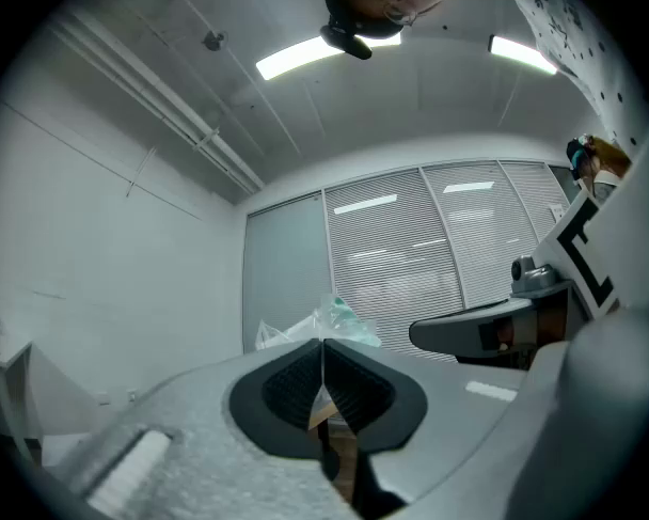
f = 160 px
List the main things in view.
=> A black two-fingered gripper, a clear plastic bag, windows with blinds, ceiling lights, white walls, a dark device on the right and parts of people at the edges.
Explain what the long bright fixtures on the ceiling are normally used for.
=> They are used to light up the room.
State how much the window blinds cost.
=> Can't tell from the photo.
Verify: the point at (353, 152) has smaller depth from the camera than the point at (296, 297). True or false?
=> false
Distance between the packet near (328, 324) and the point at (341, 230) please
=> 1.54m
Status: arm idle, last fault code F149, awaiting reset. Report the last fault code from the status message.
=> F149
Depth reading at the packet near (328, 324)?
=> 0.12m
